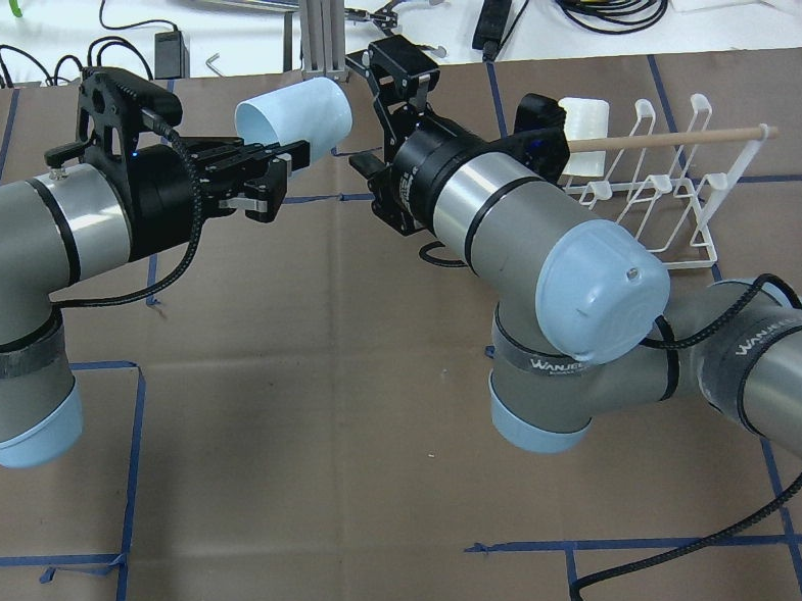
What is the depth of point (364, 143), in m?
1.02
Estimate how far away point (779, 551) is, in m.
0.76
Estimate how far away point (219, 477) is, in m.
0.83
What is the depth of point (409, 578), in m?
0.77
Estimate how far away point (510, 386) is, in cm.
50.4
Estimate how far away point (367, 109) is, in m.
1.05
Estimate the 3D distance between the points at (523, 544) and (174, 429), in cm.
42.3
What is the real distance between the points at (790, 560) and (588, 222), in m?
0.56
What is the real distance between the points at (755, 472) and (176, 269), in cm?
73.8
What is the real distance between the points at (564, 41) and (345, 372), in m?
0.73
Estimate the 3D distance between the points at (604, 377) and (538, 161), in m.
0.17
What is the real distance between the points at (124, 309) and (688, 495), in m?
0.71
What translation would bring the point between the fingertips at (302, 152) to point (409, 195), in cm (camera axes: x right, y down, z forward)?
8.0, 5.7, -8.7
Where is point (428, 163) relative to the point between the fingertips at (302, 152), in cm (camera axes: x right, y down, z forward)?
9.2, 3.9, -10.5
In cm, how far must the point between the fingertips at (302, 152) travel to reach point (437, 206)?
16.6
